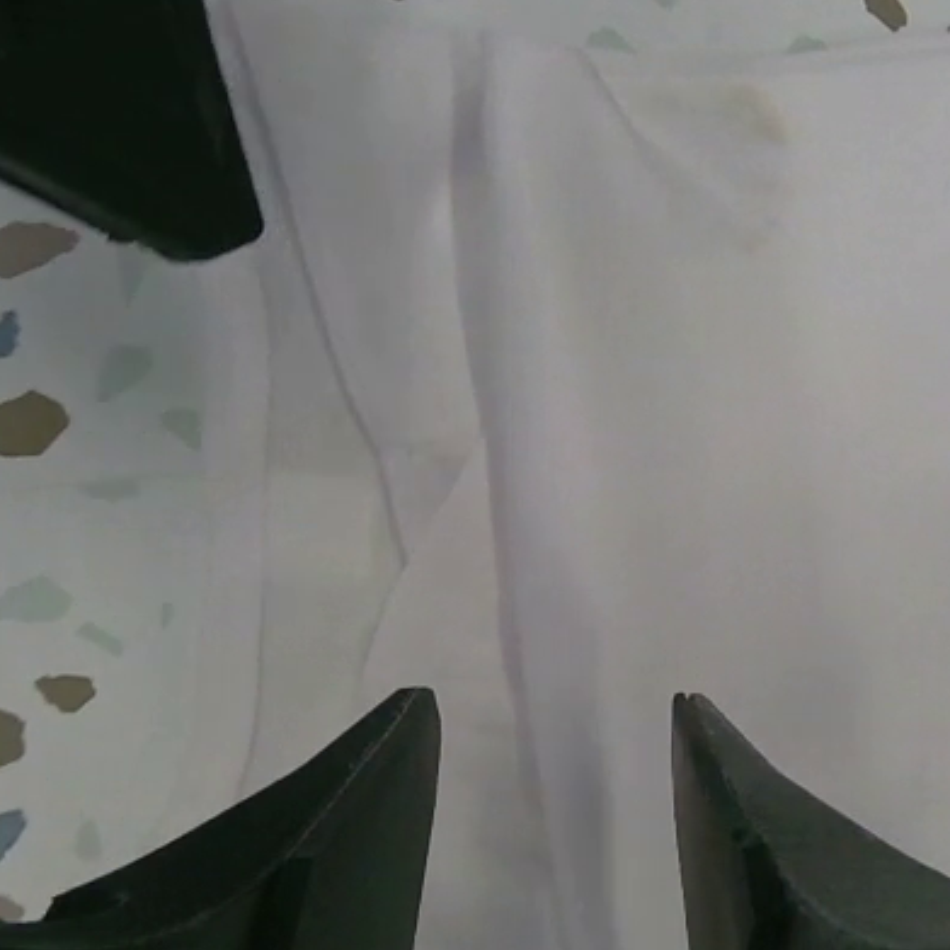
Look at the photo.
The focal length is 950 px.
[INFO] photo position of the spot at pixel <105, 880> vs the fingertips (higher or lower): lower
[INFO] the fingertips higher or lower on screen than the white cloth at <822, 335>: lower
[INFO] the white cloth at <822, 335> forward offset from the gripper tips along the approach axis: 11.1 cm
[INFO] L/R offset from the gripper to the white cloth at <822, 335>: right by 6.2 cm
